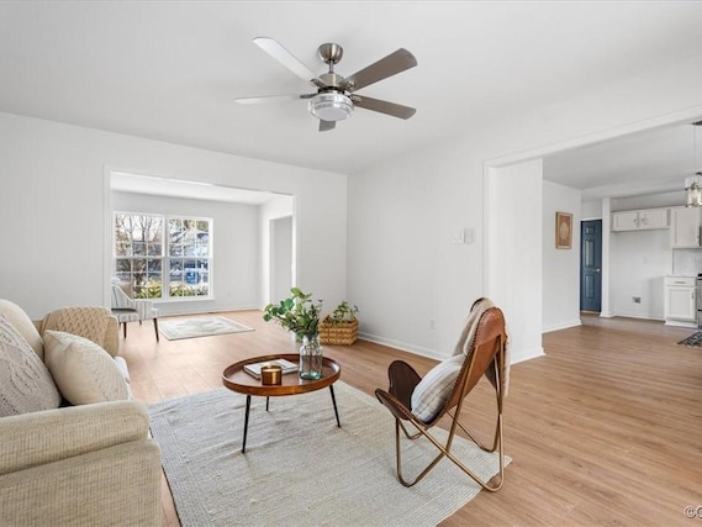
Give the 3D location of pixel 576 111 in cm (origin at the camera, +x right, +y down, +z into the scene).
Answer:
(187, -126, 294)

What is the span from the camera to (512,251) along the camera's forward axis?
4156 millimetres

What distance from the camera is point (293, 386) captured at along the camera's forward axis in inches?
81.2

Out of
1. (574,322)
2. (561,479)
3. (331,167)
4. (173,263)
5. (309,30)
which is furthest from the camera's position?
(173,263)

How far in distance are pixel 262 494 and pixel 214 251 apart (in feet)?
24.0

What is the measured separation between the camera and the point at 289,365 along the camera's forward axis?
98.5 inches

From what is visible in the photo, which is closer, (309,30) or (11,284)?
(309,30)

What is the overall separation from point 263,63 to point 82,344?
2093 mm

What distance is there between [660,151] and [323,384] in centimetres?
533

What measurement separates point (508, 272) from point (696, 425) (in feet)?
6.58

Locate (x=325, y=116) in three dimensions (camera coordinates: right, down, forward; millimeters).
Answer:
(-176, -1016, 2533)

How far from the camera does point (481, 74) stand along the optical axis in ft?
8.78

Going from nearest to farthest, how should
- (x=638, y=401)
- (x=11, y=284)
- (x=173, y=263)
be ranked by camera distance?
1. (x=638, y=401)
2. (x=11, y=284)
3. (x=173, y=263)

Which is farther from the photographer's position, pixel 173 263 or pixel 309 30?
pixel 173 263

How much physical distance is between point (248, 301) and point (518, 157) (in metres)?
7.09

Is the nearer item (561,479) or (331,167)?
(561,479)

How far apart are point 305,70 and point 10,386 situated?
195 centimetres

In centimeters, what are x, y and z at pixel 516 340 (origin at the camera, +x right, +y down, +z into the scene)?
(192, 89, 414)

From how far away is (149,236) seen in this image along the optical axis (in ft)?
25.5

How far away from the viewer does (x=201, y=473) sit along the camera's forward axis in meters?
1.99

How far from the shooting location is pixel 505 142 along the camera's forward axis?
11.5 ft

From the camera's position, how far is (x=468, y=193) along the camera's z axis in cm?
394

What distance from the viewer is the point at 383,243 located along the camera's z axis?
17.0 feet
